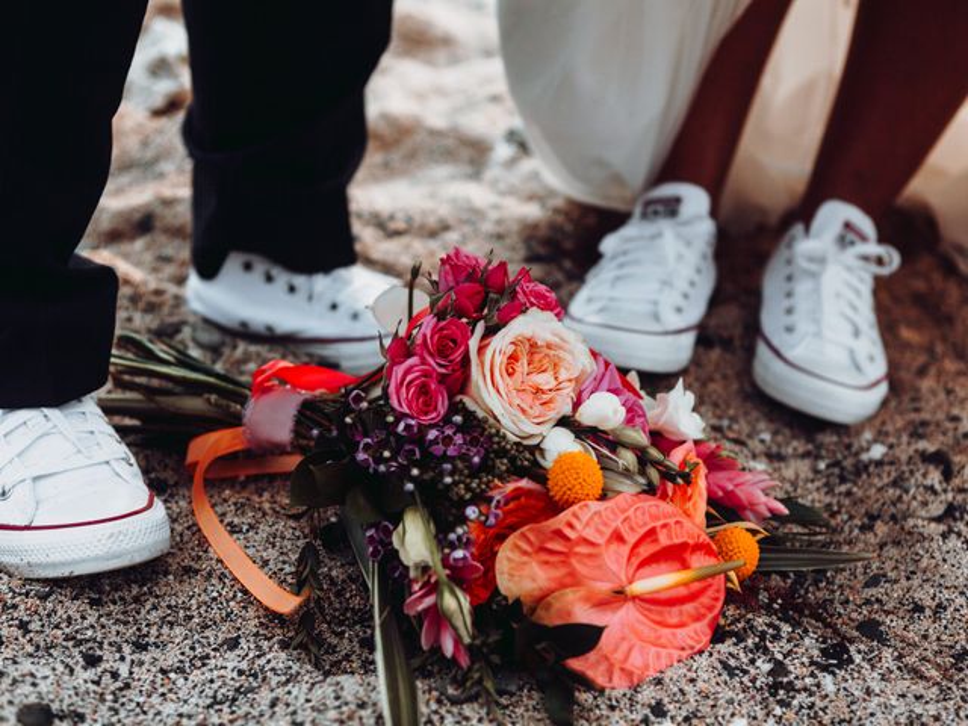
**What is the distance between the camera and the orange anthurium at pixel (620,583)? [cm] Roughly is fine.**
approximately 79 cm

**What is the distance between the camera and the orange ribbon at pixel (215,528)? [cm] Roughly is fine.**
approximately 91 cm

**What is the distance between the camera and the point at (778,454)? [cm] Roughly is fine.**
approximately 107 cm

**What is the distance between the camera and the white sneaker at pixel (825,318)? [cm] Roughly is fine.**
approximately 110 cm

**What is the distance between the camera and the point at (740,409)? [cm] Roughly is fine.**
approximately 111 cm

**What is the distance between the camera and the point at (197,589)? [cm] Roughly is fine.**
approximately 89 cm

